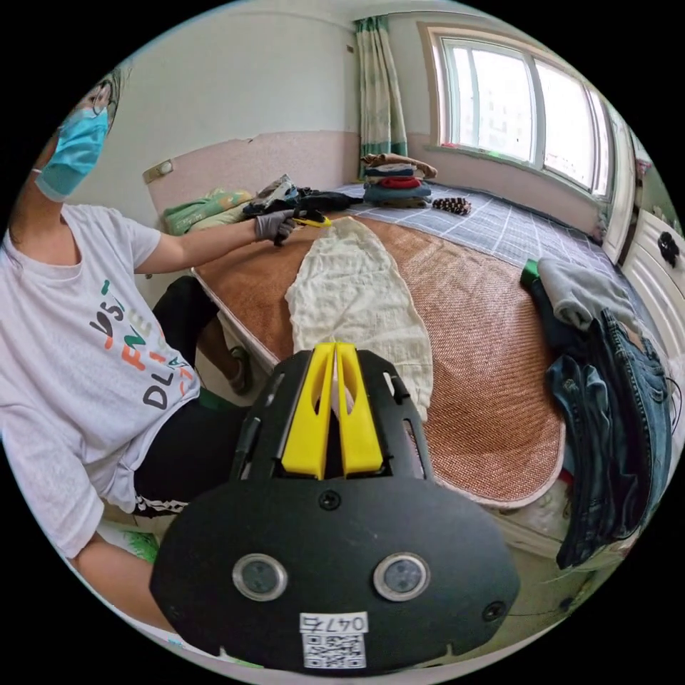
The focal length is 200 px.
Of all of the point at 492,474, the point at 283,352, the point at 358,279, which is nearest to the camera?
the point at 492,474

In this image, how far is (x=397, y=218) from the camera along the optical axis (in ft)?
3.368

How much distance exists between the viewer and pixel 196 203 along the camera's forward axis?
3.680ft

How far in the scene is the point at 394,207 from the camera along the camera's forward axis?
118.4 cm

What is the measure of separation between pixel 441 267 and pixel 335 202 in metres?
0.944

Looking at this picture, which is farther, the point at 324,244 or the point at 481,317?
the point at 324,244

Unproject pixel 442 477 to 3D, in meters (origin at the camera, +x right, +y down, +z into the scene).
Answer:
(0.161, 0.211, 0.273)

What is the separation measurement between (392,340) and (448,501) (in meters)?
0.403

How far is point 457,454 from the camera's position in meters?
0.294

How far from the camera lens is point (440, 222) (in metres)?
1.005

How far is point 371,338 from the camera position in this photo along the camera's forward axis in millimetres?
444

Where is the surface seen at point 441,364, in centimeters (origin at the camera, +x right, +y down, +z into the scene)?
(20.8, 3.1, 40.6)

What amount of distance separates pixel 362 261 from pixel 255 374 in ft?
3.262

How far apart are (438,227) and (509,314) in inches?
29.18

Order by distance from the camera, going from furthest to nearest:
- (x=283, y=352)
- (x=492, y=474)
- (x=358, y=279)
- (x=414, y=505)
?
(x=358, y=279)
(x=283, y=352)
(x=492, y=474)
(x=414, y=505)

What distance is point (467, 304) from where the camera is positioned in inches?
20.86

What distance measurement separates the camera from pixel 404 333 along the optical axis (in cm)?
44.2

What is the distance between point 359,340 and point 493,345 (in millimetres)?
339

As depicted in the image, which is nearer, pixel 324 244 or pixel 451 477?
pixel 451 477

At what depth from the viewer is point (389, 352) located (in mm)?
415

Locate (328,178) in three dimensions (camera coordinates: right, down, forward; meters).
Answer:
(-0.225, -2.304, 2.143)

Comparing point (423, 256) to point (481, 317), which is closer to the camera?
point (481, 317)

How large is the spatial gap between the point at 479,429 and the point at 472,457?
54 mm
